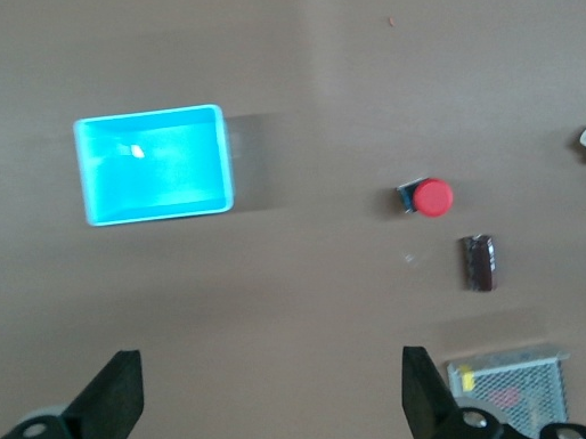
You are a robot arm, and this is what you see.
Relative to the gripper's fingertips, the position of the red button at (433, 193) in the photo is higher.
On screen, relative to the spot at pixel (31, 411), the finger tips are higher.
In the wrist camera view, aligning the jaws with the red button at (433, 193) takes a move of 14 cm to the right and 4 cm up.
